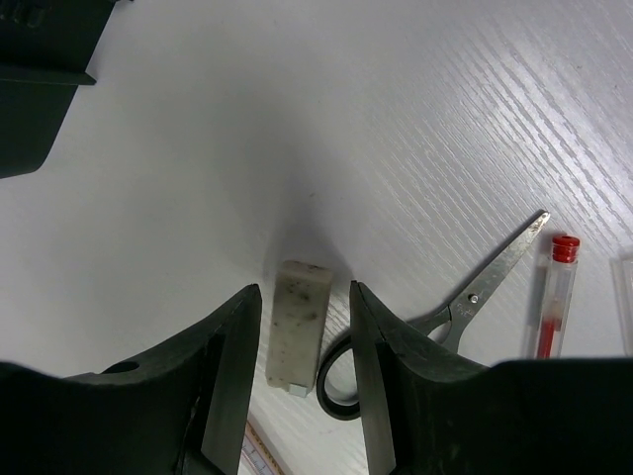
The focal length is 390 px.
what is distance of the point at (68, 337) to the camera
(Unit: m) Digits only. 0.18
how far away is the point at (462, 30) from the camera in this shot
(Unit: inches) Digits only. 5
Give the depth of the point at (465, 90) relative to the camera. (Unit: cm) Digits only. 13
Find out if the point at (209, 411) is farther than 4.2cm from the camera Yes.
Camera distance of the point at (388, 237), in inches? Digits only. 6
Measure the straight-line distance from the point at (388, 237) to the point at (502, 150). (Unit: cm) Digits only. 5
